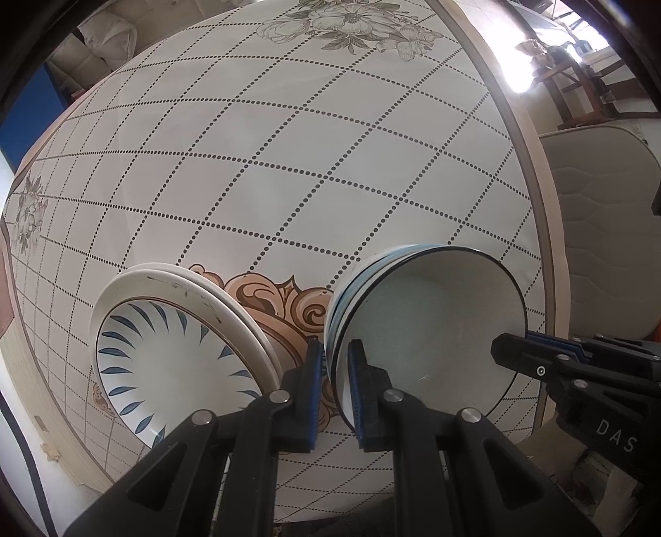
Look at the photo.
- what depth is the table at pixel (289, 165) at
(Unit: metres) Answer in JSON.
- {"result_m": 0.185}
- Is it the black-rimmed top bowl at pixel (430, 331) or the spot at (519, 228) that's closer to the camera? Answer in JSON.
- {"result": "black-rimmed top bowl at pixel (430, 331)"}
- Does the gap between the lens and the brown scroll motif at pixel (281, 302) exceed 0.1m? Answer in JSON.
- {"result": true}
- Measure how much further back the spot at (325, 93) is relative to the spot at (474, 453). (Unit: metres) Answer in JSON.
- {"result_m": 0.126}
